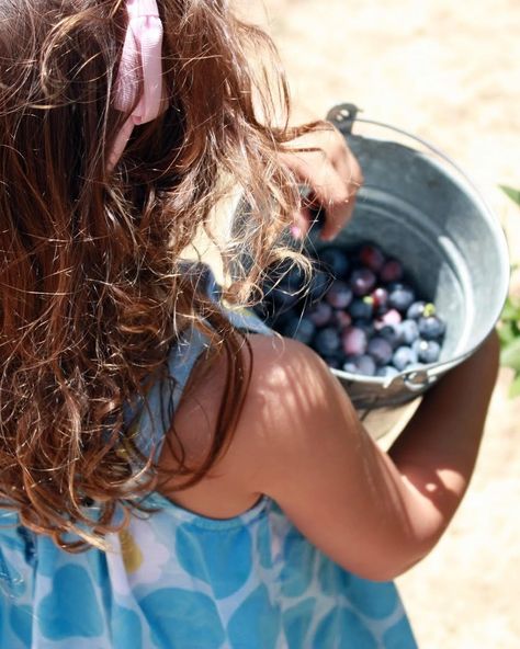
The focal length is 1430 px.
* **the galvanized metal bucket at column 424, row 245 width across:** 165 millimetres
* **distance camera to the galvanized metal bucket at column 424, row 245:** 989 millimetres
